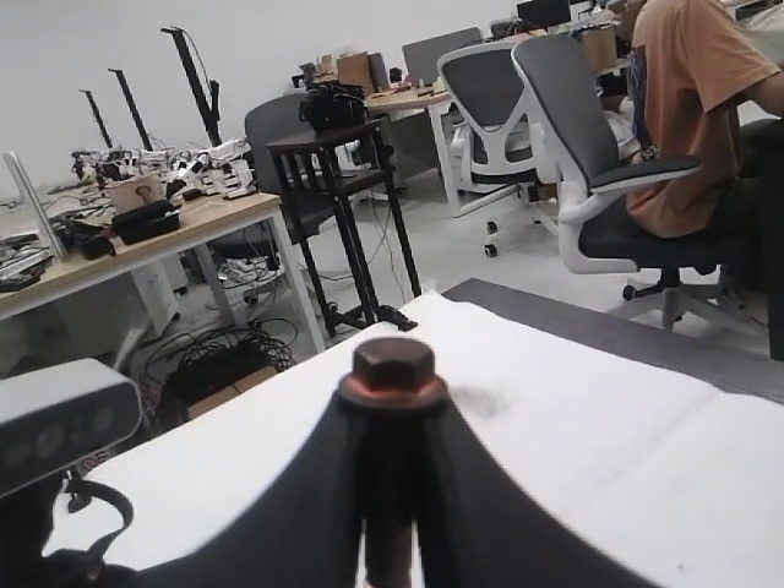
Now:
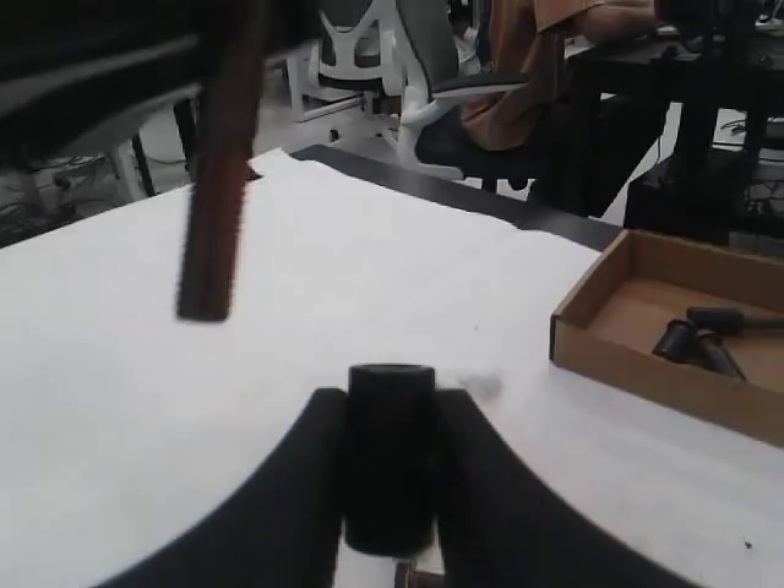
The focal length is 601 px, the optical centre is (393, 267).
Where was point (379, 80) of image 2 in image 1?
[532, 171]
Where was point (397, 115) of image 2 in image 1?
[555, 202]
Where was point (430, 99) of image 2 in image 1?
[589, 194]
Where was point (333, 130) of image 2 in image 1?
[491, 222]
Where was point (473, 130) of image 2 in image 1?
[642, 218]
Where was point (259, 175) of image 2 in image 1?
[414, 323]
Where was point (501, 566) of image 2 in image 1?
on the gripper
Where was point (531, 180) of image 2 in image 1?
[720, 266]
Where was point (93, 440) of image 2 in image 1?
out of view
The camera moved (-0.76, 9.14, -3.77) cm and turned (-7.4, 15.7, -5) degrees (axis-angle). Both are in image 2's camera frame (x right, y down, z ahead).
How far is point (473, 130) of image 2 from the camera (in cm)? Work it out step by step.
In image 1: (642, 218)
Lens distortion: small
Corrected for the turn = (642, 218) rotated by (7.4, -15.7, 5) degrees = (473, 159)
Shift in y = 159 - 130 = 29 px
Pixels from centre = 159 - 267 = -108 px
Depth = (focal length * move down - pixels from centre * move ahead) / shift = (601 * 9.14 - (-108) * (-3.77)) / 29 = (5493.14 - 407.16) / 29 = 5085.98 / 29 = 175.4 cm
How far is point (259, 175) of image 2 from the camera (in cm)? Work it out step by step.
In image 1: (414, 323)
Lens distortion: small
Corrected for the turn = (414, 323) rotated by (7.4, -15.7, 5) degrees = (245, 240)
Shift in y = 240 - 175 = 65 px
Pixels from centre = 240 - 267 = -27 px
Depth = (focal length * move down - pixels from centre * move ahead) / shift = (601 * 9.14 - (-27) * (-3.77)) / 65 = (5493.14 - 101.79) / 65 = 5391.35 / 65 = 82.9 cm
